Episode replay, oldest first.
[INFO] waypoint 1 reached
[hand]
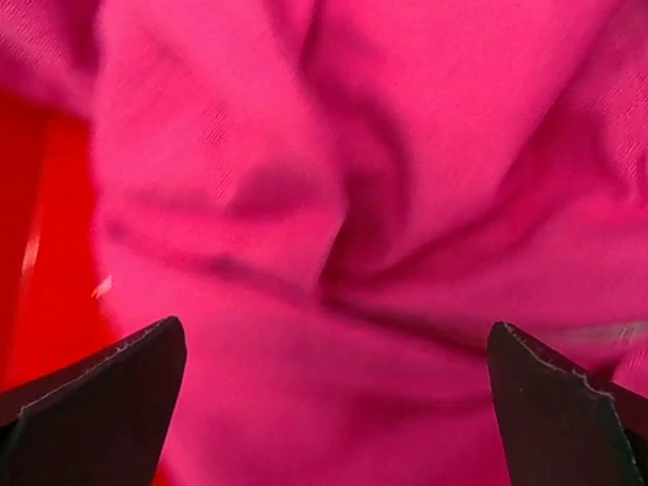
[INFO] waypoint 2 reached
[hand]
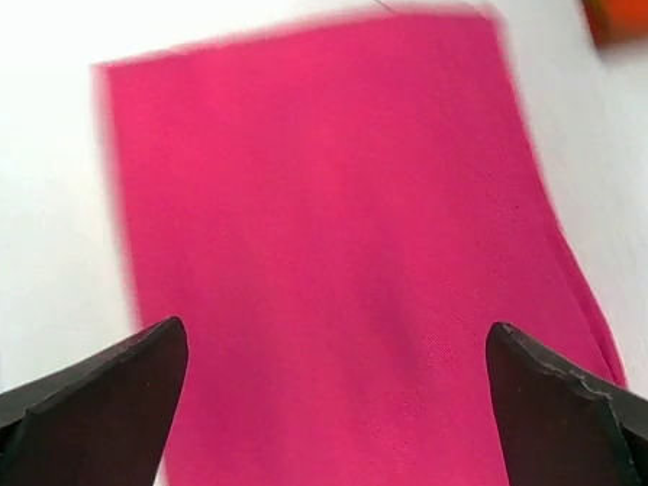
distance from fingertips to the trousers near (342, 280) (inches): 6.8
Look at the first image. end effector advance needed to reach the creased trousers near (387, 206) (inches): 2.8
